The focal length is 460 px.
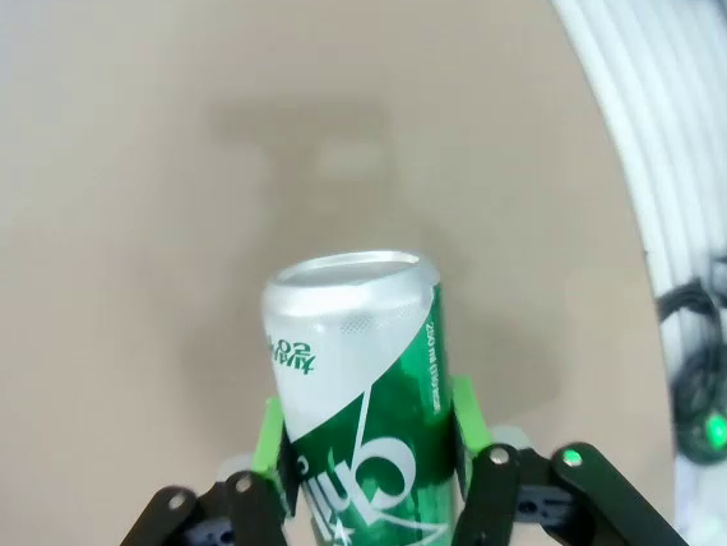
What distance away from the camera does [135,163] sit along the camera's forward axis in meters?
0.177

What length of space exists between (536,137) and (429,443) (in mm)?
139

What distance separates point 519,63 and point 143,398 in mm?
233

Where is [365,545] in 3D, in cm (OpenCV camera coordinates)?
(0.1, 7.9, 11.8)

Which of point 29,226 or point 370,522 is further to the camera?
point 29,226

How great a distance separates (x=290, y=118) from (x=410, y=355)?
117mm

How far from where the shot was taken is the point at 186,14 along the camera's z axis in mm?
167

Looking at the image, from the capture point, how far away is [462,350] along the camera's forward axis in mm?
199

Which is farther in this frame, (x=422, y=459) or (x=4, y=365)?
(x=4, y=365)

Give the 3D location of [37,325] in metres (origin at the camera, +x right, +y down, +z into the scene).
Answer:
(-0.156, 0.025, 0.183)

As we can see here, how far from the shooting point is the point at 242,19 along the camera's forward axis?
0.171 metres

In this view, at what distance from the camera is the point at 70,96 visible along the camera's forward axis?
165 millimetres

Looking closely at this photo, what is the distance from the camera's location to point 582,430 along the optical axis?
8.29 inches

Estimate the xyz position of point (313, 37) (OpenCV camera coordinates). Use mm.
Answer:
(-21, -99, 178)

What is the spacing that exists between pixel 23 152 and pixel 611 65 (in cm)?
41.1

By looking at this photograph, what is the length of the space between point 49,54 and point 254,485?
0.198 metres

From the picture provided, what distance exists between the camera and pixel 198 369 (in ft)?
0.653

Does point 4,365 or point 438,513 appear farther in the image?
point 4,365

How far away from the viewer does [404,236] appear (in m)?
0.198

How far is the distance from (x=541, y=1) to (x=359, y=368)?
0.181 metres

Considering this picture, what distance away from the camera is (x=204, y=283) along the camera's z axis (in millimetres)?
192
